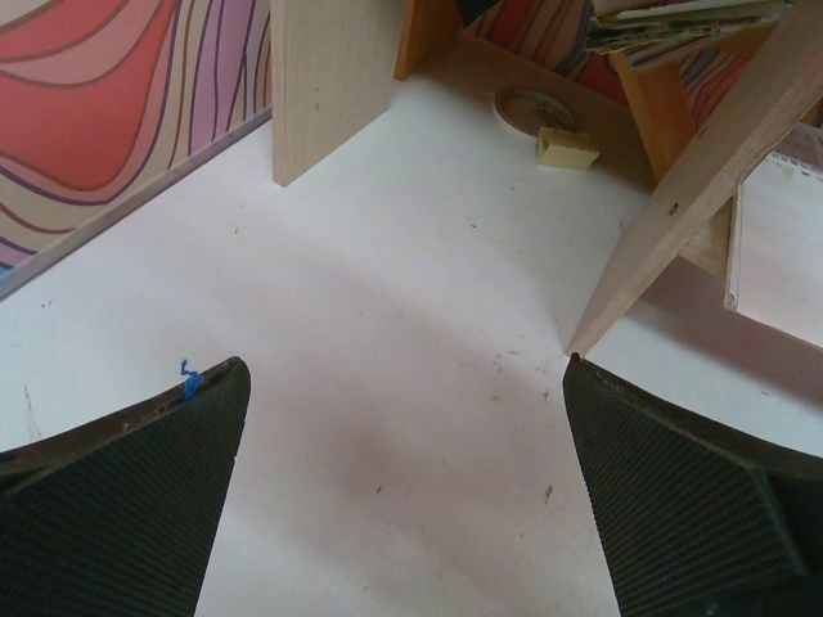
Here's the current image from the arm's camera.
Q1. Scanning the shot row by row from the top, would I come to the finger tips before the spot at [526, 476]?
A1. yes

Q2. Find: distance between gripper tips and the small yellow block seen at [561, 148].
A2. 0.375 metres

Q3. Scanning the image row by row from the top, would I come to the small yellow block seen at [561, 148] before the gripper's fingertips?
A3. yes

